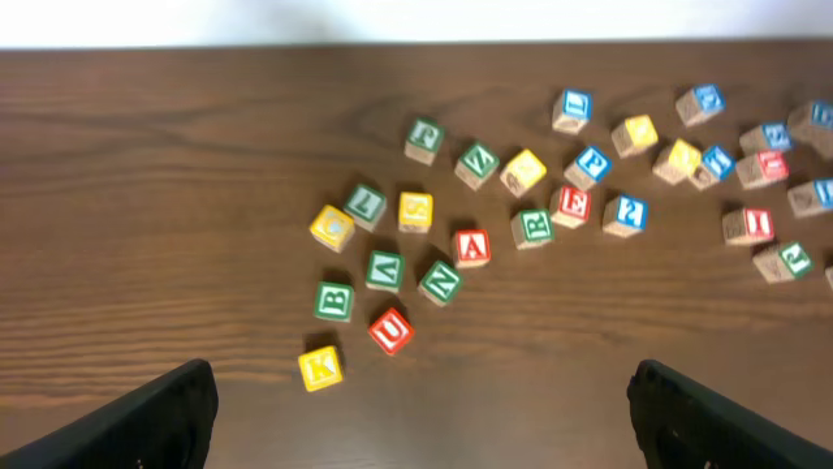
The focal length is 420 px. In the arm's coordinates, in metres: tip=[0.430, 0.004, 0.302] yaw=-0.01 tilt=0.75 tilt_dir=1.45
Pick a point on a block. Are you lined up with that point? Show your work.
Block: pixel (319, 362)
Spot straight below the gripper: (382, 366)
Error right in the image ≈ -0.053 m
Error up in the image ≈ 0.002 m
Image right, in the arm's axes = (cos(yaw), sin(yaw)) = (cos(-0.01), sin(-0.01)) = (1.000, -0.010)
Image up, in the arm's axes = (-sin(yaw), cos(yaw)) = (0.010, 1.000)
Move = error right · image right + error up · image up = -0.053 · (1.000, -0.010) + 0.002 · (0.010, 1.000) = (-0.053, 0.003) m
Target = tip + move = (0.430, 0.004) + (-0.053, 0.003) = (0.377, 0.007) m
Length of the move = √((-0.053)² + 0.003²) = 0.053 m
Lined up (within 0.02 m)? 0.053 ≥ 0.02, so no
